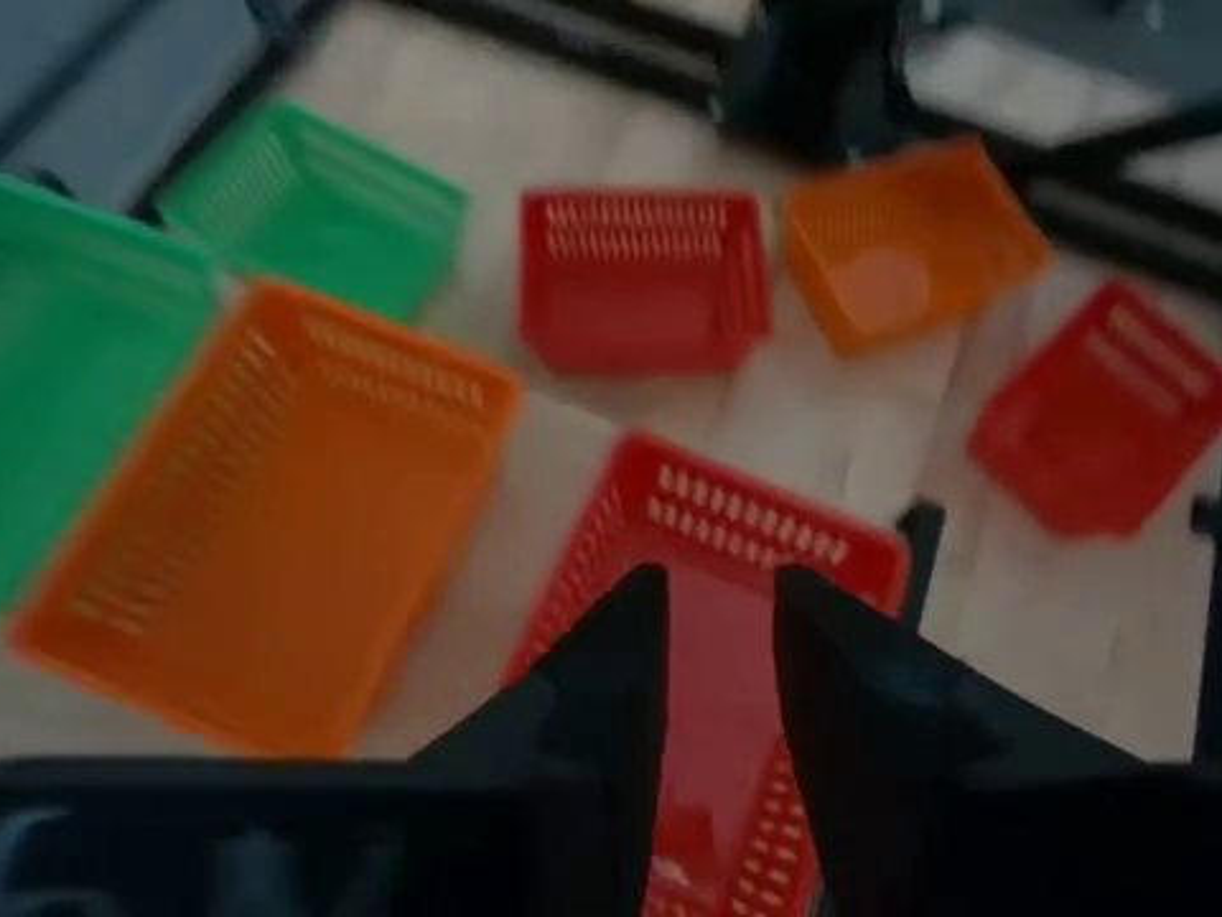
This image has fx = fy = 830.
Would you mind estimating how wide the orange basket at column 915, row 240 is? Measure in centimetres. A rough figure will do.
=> approximately 16 cm
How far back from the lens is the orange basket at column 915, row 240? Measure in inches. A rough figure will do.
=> approximately 23 in
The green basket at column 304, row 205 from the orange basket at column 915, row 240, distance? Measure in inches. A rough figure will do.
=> approximately 17 in
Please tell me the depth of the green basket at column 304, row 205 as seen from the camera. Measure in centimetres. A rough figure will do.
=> approximately 55 cm
